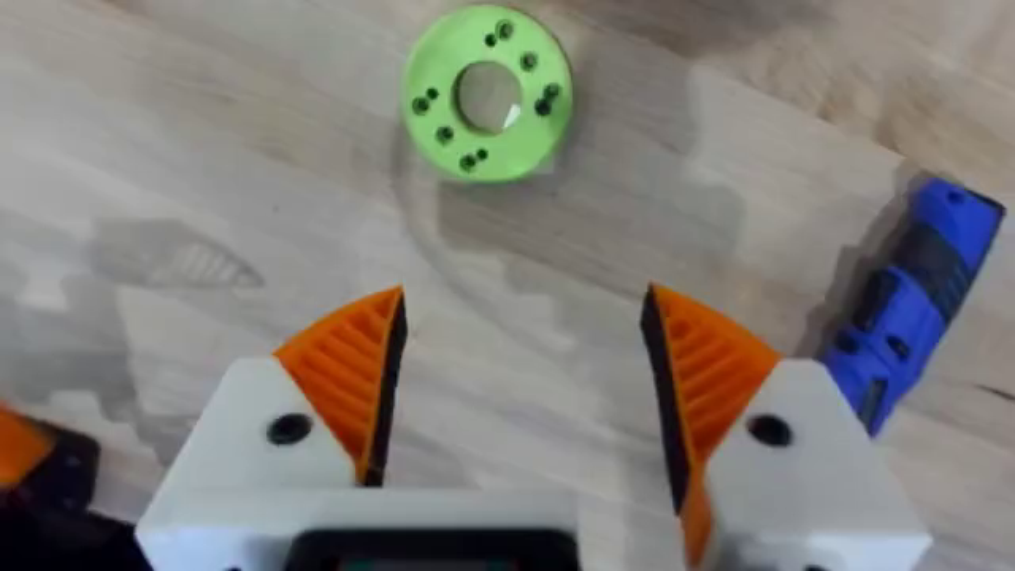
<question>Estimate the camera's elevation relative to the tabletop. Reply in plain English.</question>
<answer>The camera is 0.330 metres above the tabletop.</answer>
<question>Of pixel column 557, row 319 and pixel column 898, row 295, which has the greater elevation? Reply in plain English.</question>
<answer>Of pixel column 557, row 319 and pixel column 898, row 295, pixel column 898, row 295 is higher.</answer>
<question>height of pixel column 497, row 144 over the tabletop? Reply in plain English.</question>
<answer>Relative to the tabletop, the height of pixel column 497, row 144 is 0.021 metres.</answer>
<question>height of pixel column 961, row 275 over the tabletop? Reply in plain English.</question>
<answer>Pixel column 961, row 275 is 0.038 metres above the tabletop.</answer>
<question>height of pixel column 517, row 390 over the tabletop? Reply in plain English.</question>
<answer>Pixel column 517, row 390 is 0.000 metres above the tabletop.</answer>
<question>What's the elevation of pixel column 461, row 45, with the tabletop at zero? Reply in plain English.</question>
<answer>Pixel column 461, row 45 is 0.020 metres above the tabletop.</answer>
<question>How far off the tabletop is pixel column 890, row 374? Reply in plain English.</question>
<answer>Measured up from the tabletop, pixel column 890, row 374 is at 0.043 metres.</answer>
